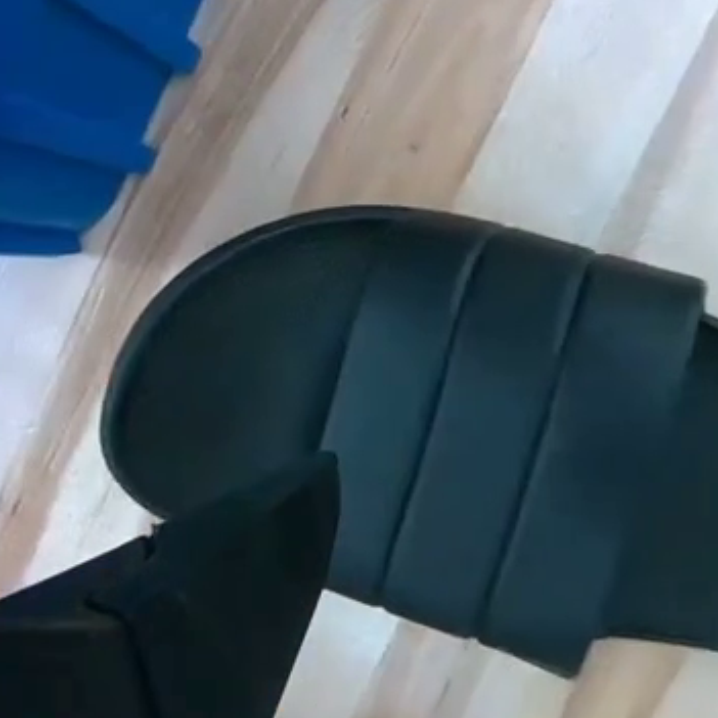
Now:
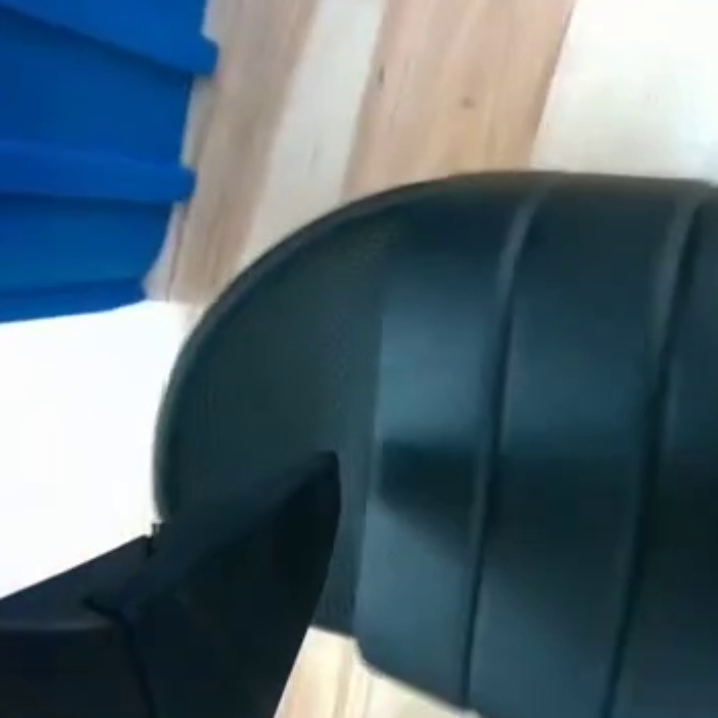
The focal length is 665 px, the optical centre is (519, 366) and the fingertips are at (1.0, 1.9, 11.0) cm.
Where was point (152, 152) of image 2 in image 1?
[122, 126]
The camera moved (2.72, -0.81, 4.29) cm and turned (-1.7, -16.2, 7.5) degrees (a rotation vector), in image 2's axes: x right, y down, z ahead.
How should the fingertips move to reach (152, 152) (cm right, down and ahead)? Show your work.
In image 1: (122, 126)
Lens distortion: small
Without the rotation = (122, 126) rotated by (1.7, 16.2, -7.5) degrees = (318, 170)
Parallax in x = 318 - 152 = 166 px
Pixels from centre = 318 - 519 = -201 px
Depth = (focal length * move right - pixels from centre * move ahead) / parallax = (665 * 2.72 - (-201) * 4.29) / 166 = (1808.8 - (-862.29)) / 166 = 2671.09 / 166 = 16.1 cm
Right of the camera = (x - centre x) * depth / focal length = (152 - 519) * 16.1 / 665 = -8.9 cm
Down from the camera = (y - centre y) * depth / focal length = (152 - 366) * 16.1 / 665 = -5.2 cm
From the fingertips = (right, down, depth) - fingertips = (-8.9, -5.2, 16.1) - (1.0, 1.9, 11.0) = (-9.9, -7.1, 5.1) cm
Between the fingers? no
